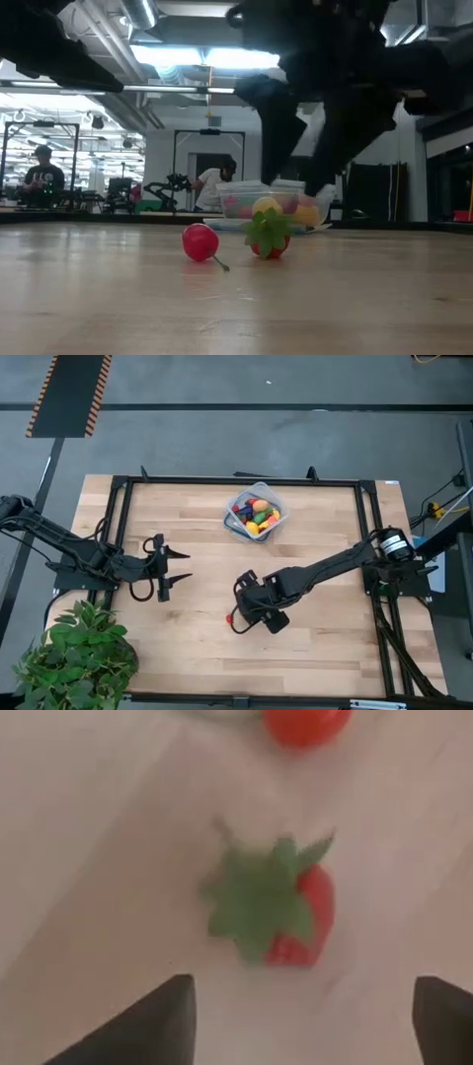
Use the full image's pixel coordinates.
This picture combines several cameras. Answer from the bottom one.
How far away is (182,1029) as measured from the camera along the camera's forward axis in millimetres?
99

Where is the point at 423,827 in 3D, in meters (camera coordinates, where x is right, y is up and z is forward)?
(0.062, 0.020, 0.170)

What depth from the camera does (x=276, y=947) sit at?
0.14 m

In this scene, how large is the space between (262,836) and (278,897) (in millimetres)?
28

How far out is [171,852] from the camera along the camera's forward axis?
0.15 meters

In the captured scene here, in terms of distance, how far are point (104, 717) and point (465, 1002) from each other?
121mm

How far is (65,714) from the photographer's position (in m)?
0.15

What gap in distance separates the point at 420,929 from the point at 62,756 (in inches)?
4.95

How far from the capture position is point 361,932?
0.17m

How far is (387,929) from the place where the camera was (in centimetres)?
17.1

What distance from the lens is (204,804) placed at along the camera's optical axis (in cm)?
15.6

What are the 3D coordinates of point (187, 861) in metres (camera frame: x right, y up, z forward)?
(-0.015, 0.008, 0.156)

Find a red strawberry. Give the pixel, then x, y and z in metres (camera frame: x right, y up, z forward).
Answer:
(273, 907), at (0.010, -0.006, 0.139)

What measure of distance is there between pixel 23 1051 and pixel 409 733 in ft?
0.51

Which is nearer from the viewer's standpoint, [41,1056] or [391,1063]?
[41,1056]

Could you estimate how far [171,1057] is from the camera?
0.294 feet

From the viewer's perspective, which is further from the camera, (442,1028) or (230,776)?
(230,776)

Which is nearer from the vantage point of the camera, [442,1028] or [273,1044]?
[442,1028]
